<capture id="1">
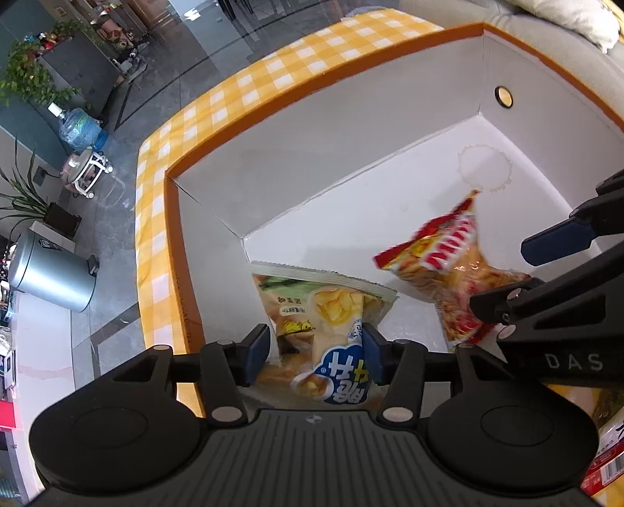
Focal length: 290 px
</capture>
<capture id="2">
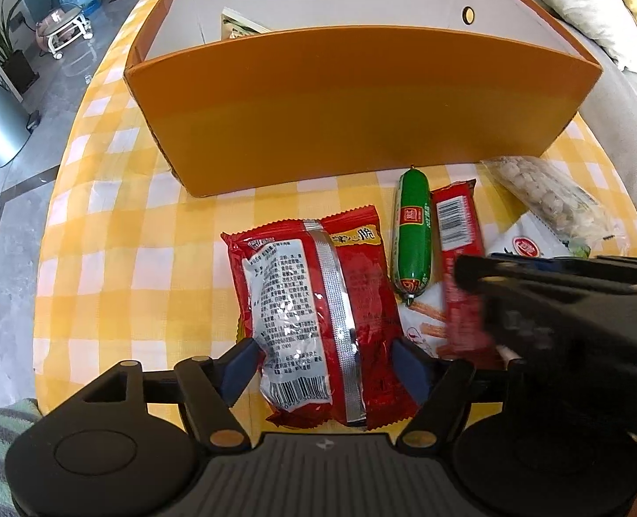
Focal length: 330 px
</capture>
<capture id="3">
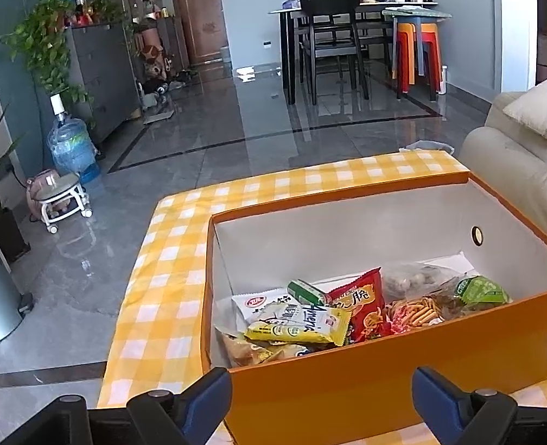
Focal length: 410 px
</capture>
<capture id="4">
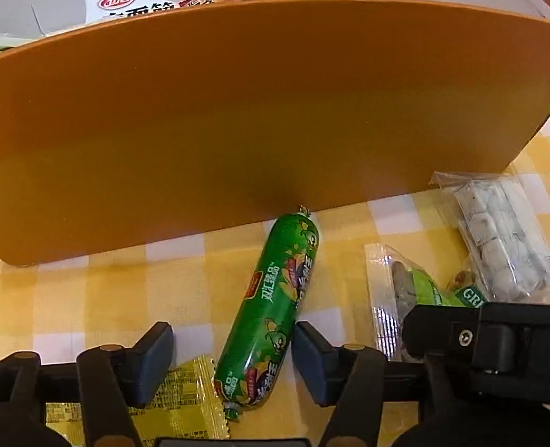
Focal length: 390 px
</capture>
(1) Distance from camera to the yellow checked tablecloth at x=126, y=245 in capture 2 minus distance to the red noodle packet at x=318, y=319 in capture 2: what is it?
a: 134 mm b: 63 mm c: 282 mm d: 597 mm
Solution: b
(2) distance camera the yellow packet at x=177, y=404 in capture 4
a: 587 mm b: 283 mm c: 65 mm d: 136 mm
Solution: d
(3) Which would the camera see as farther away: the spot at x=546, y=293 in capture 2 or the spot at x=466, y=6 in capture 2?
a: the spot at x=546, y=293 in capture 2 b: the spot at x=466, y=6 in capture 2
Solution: b
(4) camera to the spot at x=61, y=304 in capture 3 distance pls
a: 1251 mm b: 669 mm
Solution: a
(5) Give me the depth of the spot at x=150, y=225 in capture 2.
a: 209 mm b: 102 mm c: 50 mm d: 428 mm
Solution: a
